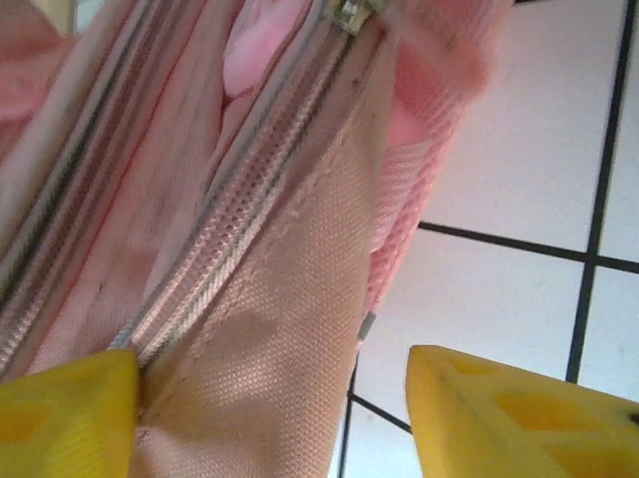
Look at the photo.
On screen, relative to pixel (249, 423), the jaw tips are higher.
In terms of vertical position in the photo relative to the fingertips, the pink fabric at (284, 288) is further up.
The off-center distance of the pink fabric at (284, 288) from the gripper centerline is 0.3 cm right.
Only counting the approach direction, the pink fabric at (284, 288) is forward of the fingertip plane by 0.8 cm.
